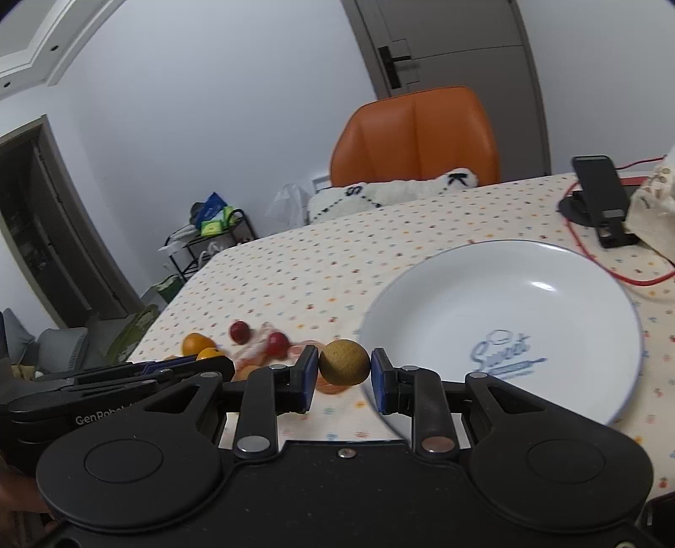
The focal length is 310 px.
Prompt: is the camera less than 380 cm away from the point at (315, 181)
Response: yep

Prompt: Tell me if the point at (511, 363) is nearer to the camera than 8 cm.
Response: nope

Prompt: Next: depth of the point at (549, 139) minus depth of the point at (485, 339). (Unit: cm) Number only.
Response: 111.2

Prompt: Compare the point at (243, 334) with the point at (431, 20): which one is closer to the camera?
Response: point at (243, 334)

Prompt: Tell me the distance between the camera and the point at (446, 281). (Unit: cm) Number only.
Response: 27.1

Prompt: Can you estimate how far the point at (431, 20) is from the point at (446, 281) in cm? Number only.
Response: 158.3

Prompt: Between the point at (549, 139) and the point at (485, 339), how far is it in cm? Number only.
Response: 169.9

